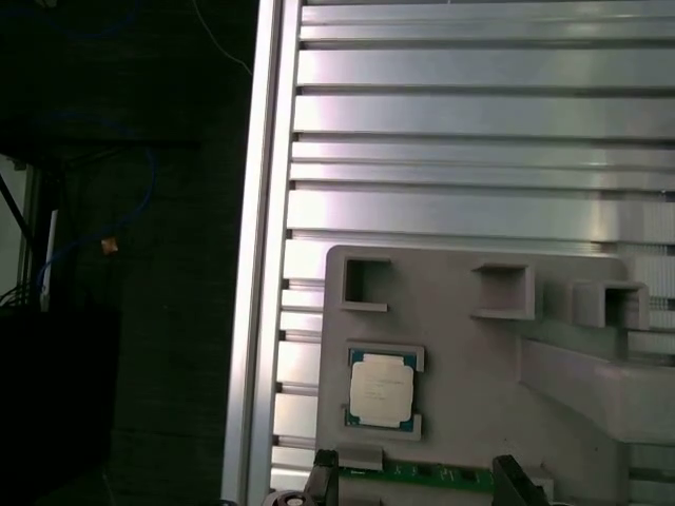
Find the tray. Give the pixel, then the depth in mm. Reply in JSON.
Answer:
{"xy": [464, 337], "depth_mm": 303}

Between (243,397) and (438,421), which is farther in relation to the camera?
(243,397)

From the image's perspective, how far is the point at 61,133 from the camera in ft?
4.256

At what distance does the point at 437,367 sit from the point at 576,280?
11.8cm

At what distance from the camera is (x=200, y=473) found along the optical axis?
1140 millimetres

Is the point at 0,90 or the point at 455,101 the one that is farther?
the point at 0,90

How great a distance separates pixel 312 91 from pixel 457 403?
0.884ft

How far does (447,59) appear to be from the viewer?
33.0cm

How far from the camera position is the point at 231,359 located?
1.068ft

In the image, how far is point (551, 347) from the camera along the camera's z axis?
0.244 meters

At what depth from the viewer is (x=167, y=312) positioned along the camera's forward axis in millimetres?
1206

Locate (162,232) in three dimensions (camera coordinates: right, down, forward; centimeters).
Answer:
(-52.1, -7.7, 123.3)

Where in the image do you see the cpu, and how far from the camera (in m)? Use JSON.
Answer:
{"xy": [382, 388], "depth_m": 0.291}

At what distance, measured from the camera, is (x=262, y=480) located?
1.036 ft

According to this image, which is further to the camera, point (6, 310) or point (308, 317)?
point (6, 310)

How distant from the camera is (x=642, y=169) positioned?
0.309 m

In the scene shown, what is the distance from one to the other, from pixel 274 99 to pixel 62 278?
1.206m

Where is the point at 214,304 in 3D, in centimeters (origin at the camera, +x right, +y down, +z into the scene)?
(-35.3, 13.0, 118.7)

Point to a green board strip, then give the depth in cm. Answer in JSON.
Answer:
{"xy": [444, 480], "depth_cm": 27.6}

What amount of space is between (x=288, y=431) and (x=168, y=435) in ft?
3.364
